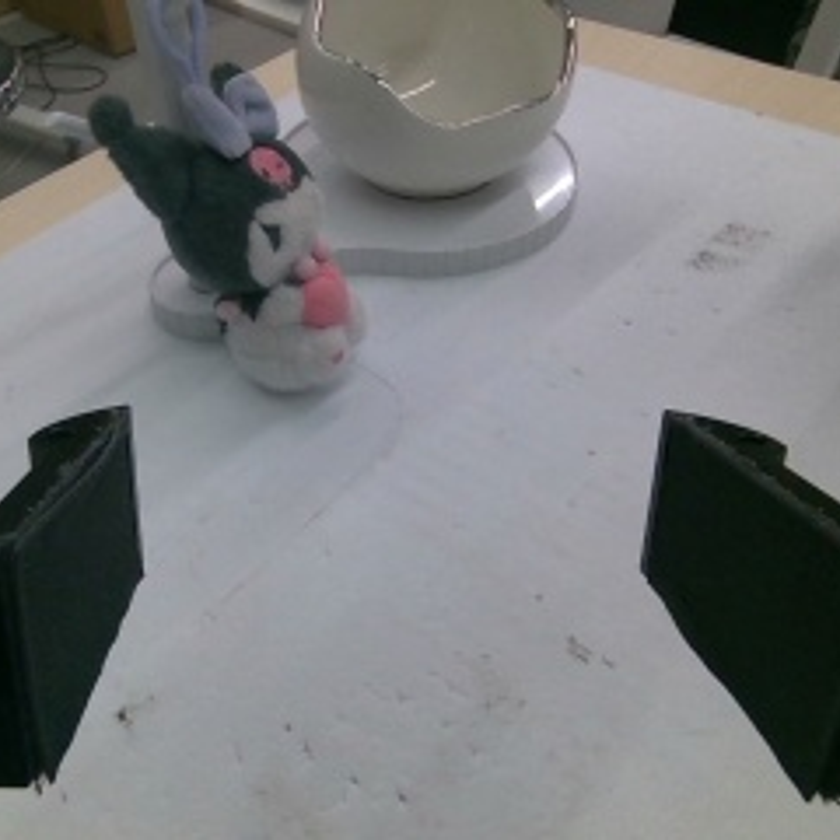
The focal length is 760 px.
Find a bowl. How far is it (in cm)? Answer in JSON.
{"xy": [435, 78], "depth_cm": 41.6}
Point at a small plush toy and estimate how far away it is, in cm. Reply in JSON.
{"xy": [222, 183], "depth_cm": 26.6}
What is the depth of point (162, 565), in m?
0.270
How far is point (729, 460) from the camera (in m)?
0.088
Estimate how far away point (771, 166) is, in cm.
42.3
